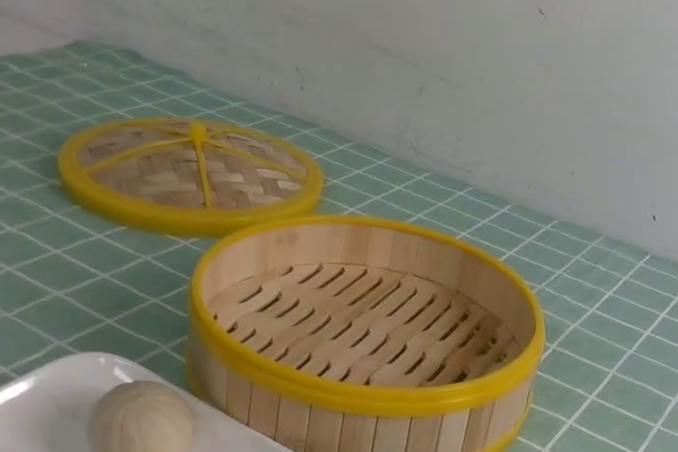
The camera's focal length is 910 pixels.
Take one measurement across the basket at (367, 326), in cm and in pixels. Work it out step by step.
True size ≈ 20.4 cm
Edge pixels: (190, 306), (530, 391)
Apparent size = √((530 − 190)² + (391 − 306)²) = 350 px
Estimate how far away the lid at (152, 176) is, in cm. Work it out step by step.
True size ≈ 22.3 cm
Edge pixels: (61, 176), (321, 176)
Apparent size = 321 − 61 = 260 px
Distance from the camera = focal length × true size / apparent size = 910 × 22.3 / 260 = 78.0 cm
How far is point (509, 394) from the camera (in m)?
0.530
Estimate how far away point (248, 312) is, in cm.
60.6
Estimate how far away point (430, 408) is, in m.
0.495
